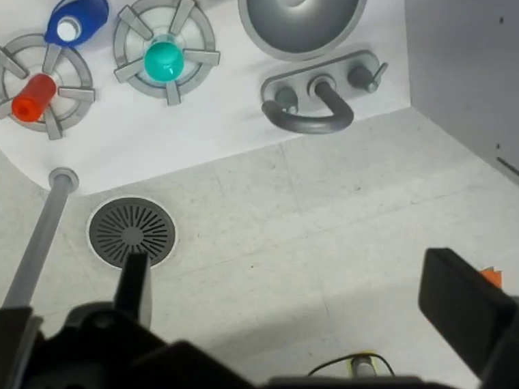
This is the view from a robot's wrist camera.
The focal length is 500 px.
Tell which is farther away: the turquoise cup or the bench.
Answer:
the bench
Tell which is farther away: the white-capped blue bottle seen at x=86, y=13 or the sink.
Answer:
the sink
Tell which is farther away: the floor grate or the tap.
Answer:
the floor grate
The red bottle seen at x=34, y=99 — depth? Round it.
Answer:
0.57 metres
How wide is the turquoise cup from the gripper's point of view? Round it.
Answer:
0.05 metres
